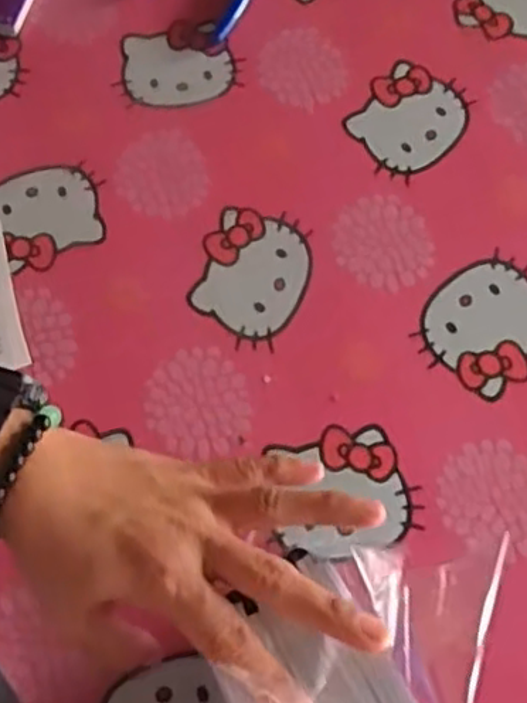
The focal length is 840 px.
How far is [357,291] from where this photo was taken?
0.54 m

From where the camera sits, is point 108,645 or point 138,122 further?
point 138,122

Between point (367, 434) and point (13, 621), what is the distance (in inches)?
8.77

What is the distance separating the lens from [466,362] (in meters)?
0.52

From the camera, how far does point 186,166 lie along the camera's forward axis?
0.56 metres

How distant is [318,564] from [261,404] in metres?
0.17

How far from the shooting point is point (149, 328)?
1.702 feet

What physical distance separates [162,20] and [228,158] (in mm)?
130

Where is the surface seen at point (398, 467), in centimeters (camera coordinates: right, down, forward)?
(7.6, 6.5, 49.3)

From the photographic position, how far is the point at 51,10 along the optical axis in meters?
0.61

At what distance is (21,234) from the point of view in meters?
0.54

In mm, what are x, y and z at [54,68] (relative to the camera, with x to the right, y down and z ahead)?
(-150, -203, 587)

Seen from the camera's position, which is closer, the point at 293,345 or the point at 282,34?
the point at 293,345

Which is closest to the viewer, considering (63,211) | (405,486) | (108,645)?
(108,645)

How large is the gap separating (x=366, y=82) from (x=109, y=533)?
0.39 meters

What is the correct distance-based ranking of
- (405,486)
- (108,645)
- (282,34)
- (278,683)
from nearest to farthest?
(278,683)
(108,645)
(405,486)
(282,34)

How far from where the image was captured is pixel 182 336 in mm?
516

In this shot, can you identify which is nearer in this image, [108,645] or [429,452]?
[108,645]

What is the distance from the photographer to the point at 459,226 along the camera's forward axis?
21.73 inches

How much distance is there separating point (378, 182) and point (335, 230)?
0.158ft

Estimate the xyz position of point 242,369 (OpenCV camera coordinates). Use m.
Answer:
(-0.013, 0.010, 0.510)

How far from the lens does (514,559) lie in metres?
0.48

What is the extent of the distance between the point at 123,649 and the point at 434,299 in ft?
0.95
